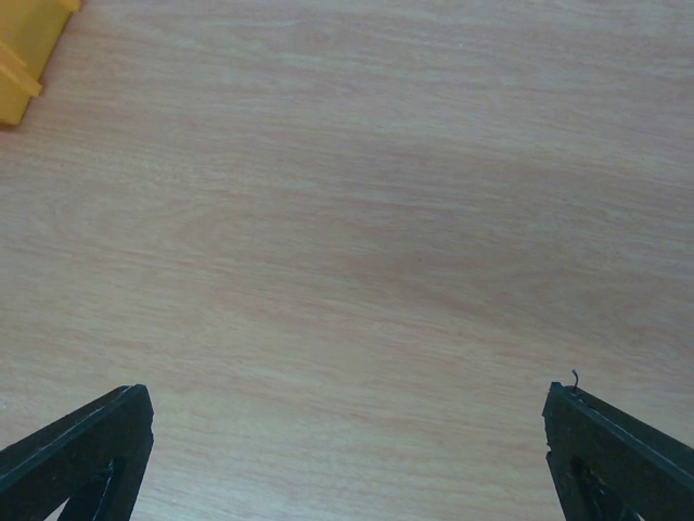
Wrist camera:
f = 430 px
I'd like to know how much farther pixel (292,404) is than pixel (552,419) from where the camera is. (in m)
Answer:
0.172 m
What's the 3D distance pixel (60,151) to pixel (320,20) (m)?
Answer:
0.234 m
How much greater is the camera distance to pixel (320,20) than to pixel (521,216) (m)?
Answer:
0.064 m
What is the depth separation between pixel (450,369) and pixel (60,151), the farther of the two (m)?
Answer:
0.071 m
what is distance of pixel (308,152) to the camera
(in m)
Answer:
0.314 m
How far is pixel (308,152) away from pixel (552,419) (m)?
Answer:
0.260 m
